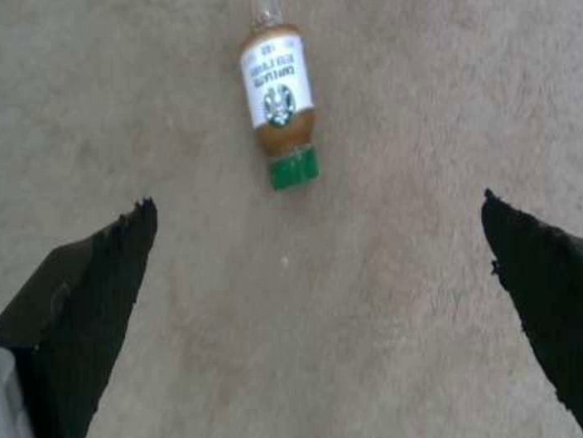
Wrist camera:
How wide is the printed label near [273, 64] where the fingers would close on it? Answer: 4.8 cm.
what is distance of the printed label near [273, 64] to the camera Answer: 30.3 cm.
